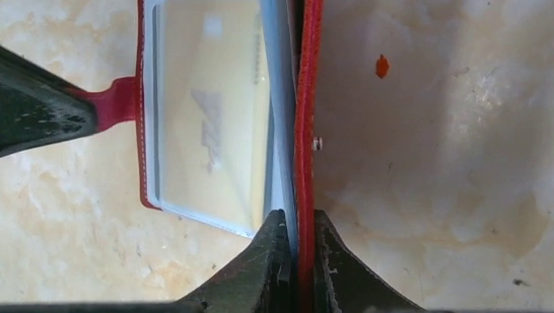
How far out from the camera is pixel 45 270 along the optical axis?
0.987 feet

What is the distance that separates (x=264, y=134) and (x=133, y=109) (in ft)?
0.247

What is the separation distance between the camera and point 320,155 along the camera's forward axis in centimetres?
16.3

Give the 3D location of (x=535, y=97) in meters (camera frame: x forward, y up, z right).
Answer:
(0.118, 0.017, 0.073)

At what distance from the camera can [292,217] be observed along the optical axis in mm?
114

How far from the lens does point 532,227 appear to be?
123 mm

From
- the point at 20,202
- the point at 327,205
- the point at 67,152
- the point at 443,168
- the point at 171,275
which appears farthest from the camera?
the point at 20,202

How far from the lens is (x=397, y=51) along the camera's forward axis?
0.140 meters

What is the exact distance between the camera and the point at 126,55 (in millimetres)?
219

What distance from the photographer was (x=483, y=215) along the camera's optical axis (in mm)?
131

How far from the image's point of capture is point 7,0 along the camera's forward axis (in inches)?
10.88

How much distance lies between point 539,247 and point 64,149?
24.8 centimetres

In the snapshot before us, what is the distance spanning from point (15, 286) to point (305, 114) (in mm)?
318

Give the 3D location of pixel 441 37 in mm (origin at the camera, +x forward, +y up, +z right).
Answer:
(131, 37, 51)

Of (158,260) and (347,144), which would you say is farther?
(158,260)

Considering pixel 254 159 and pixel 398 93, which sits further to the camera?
pixel 254 159

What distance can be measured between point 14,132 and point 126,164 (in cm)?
6.6

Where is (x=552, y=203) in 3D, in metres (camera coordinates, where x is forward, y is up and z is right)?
(0.119, -0.013, 0.079)

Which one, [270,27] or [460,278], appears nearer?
[270,27]

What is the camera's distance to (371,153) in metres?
0.151

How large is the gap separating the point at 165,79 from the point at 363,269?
0.435 ft

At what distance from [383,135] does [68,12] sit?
0.188 meters

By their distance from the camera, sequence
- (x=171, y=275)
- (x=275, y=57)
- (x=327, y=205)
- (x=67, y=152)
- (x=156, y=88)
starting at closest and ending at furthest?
1. (x=275, y=57)
2. (x=327, y=205)
3. (x=156, y=88)
4. (x=171, y=275)
5. (x=67, y=152)
